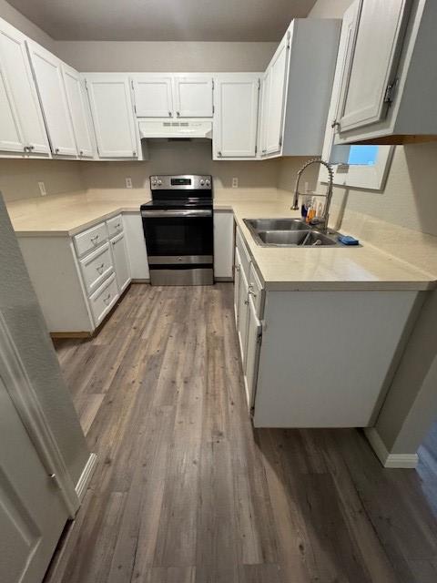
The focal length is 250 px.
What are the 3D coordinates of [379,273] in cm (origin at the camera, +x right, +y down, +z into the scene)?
(64, -7, 99)

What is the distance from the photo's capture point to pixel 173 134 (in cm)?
265

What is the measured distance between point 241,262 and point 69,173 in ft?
8.23

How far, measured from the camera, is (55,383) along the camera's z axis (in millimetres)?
929

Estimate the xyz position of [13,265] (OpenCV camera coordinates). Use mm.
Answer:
(-592, -75, 726)

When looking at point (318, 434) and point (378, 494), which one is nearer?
point (378, 494)

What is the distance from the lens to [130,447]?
1283 mm

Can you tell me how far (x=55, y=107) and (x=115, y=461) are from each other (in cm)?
277

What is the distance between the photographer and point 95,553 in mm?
925

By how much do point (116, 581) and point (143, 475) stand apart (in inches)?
13.3

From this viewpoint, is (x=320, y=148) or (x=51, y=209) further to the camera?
(x=51, y=209)

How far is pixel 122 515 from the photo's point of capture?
103 cm

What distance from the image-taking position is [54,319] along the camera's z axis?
2.01m

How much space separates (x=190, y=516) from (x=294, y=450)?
570mm

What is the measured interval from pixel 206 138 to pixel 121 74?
999 millimetres

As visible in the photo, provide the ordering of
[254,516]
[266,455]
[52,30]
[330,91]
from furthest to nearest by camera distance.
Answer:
[52,30] > [330,91] > [266,455] > [254,516]

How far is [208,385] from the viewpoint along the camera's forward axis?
5.41ft

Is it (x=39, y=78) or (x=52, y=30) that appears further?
(x=52, y=30)

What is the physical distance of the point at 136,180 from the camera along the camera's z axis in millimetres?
3197

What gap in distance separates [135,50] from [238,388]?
3.53 m

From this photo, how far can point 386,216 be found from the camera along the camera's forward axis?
125cm

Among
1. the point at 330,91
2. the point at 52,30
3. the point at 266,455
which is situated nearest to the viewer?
the point at 266,455

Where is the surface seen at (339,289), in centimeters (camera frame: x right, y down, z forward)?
(45, -1, 95)
